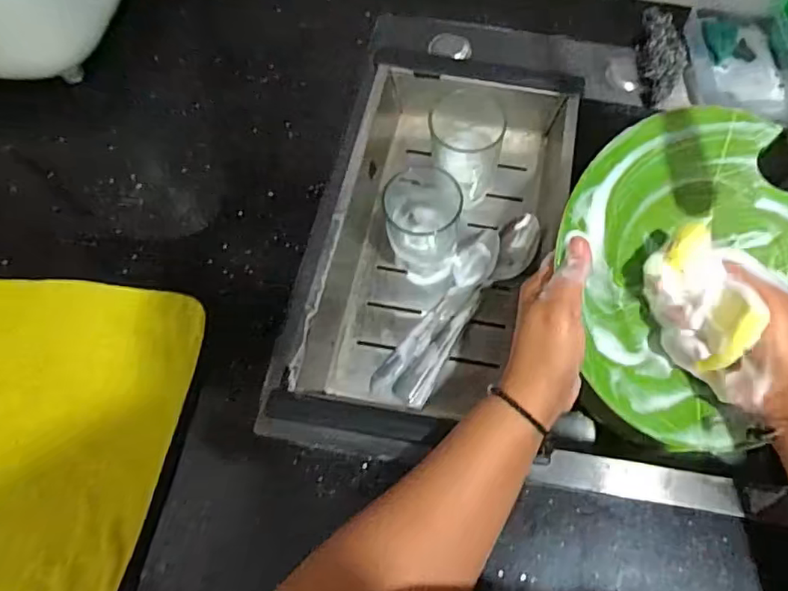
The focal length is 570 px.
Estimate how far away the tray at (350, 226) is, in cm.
51.0
